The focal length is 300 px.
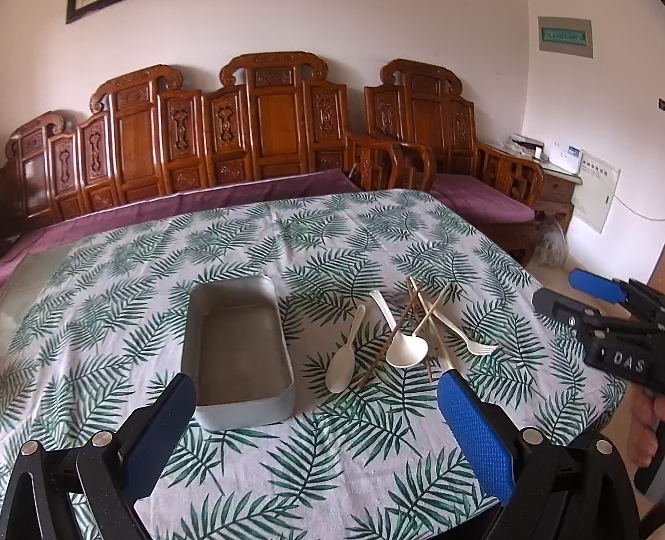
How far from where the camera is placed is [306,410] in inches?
12.21

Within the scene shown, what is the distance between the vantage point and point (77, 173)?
42.41 inches

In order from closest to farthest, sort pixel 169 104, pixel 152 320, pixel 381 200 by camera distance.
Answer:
pixel 152 320
pixel 381 200
pixel 169 104

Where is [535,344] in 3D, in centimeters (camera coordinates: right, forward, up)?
(32.8, 39.2, -11.3)

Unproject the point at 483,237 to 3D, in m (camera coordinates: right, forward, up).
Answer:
(0.380, 0.687, 0.086)

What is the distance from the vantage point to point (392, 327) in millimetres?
402

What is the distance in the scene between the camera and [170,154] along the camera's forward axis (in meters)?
1.216

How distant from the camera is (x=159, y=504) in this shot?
7.56 inches

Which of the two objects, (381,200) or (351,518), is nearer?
(351,518)

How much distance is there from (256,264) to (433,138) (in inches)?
55.28

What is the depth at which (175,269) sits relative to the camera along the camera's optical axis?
1.756 ft

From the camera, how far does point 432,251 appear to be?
615mm

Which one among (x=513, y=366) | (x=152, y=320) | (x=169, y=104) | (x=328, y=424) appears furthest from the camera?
(x=169, y=104)

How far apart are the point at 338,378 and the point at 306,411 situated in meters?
0.056

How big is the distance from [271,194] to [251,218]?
492mm

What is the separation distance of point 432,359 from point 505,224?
1.043 metres

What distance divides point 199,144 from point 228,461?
1.380m

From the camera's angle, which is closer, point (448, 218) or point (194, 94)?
point (448, 218)

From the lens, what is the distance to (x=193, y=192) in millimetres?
1235

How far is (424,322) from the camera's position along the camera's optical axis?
404 millimetres

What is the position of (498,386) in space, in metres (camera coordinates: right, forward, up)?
(0.223, 0.333, -0.150)

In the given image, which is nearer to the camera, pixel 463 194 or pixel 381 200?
pixel 381 200

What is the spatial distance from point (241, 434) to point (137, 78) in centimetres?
158.4
